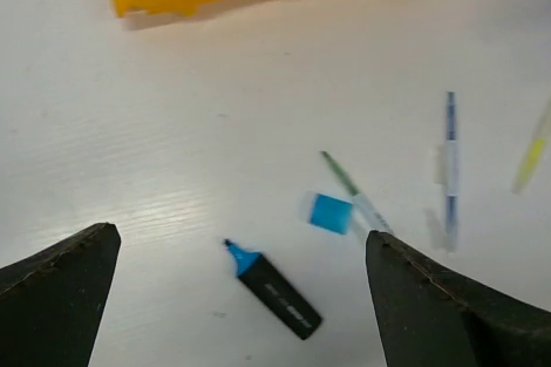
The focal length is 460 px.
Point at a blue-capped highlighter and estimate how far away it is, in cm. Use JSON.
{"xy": [262, 278], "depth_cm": 35.4}
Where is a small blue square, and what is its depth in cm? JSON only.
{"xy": [332, 213], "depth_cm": 37.0}
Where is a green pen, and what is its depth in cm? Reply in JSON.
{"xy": [364, 204], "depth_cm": 37.9}
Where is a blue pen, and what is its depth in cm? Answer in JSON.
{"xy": [451, 145], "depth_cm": 39.6}
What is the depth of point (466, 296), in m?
0.090
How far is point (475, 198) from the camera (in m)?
0.393
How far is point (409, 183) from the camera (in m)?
0.390
